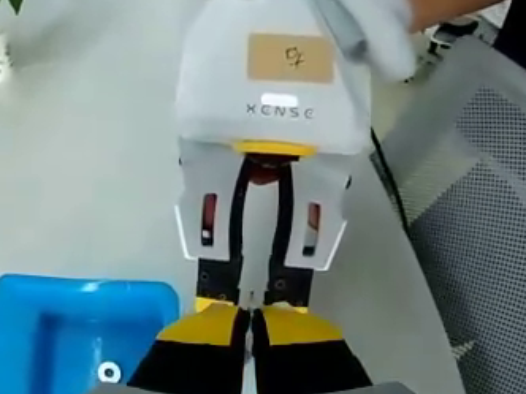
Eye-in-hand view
Work out how long the tan sticker at <278, 56> is. I need it in m. Leave out the unit.

0.025

How far back from the lens is the blue container, in m? Leave out the unit.

0.183

Work out how far the tan sticker at <278, 56> is from the camera's viewpoint. I need it in m. Leave out the unit.

0.095

